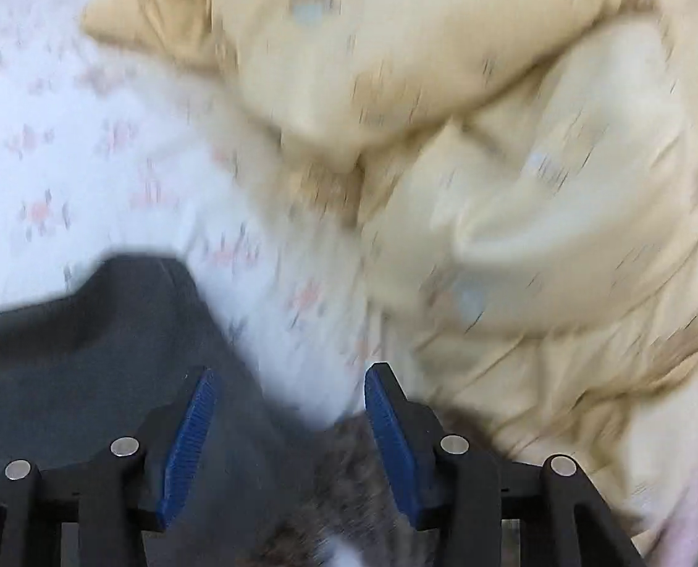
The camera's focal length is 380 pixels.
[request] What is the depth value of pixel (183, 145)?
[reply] about 12.3 inches
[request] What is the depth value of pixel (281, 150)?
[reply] about 14.1 inches
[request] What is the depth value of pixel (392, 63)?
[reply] about 8.4 inches
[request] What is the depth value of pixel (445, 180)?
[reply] about 8.9 inches
